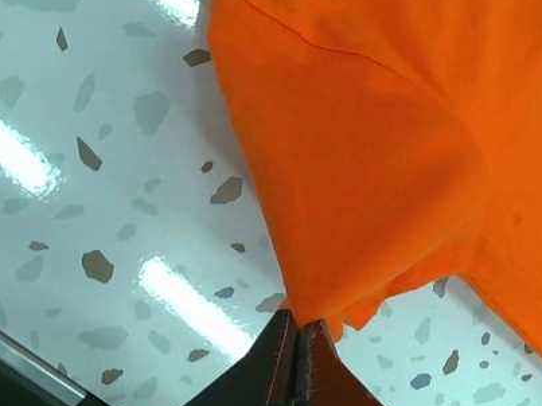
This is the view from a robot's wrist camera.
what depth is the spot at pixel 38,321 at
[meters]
0.288 meters
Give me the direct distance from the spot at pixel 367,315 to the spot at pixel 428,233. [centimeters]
6.7 centimeters
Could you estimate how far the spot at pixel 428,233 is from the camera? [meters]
0.286 meters
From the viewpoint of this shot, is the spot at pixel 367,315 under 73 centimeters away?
yep
